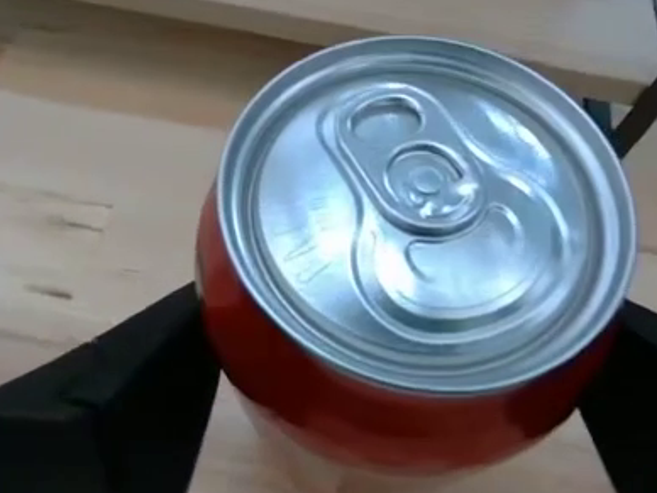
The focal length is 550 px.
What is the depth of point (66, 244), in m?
0.20
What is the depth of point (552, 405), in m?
0.07
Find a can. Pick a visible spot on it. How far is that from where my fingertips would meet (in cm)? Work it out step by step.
Where the fingertips would meet: pixel (394, 300), depth ≈ 10.9 cm
Can: pixel (415, 243), depth ≈ 7.2 cm
Ahead = object depth - fingertip depth = 7.2 - 10.9 = -3.7 cm
Right of the fingertips ≈ -0.1 cm
Down from the fingertips ≈ -1.4 cm
Total distance = √(ahead² + right² + down²) = √((-3.7)² + (-0.1)² + (-1.4)²) = 4.0 cm
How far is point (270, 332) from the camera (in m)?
0.07
